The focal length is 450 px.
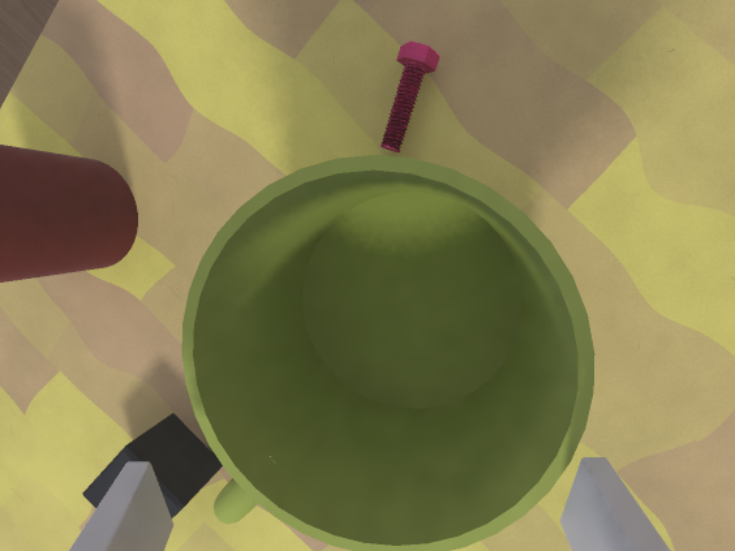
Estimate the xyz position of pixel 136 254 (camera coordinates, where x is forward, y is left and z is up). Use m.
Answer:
(0.199, 0.104, 0.009)

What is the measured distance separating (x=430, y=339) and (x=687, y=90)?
4.70 inches

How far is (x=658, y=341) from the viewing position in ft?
0.532

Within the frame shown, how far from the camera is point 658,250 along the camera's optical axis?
159mm

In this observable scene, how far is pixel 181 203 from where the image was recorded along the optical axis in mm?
192

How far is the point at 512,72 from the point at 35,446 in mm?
282

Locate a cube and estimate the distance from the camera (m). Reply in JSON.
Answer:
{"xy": [170, 463], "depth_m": 0.183}

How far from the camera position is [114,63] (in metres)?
0.190

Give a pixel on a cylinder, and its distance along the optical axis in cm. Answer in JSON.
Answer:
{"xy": [0, 212], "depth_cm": 13.7}

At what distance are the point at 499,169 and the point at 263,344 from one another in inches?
4.11

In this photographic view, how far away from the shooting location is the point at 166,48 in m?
0.185

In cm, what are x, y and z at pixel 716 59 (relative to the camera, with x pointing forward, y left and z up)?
(14.9, -11.2, 6.9)

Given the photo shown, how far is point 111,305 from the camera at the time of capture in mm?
205

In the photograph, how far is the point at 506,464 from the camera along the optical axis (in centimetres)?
11.2

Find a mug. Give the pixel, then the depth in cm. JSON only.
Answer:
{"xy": [386, 357], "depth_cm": 17.9}

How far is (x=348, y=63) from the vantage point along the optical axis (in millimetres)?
171

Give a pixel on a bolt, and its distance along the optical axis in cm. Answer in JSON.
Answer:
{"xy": [408, 90], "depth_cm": 15.9}
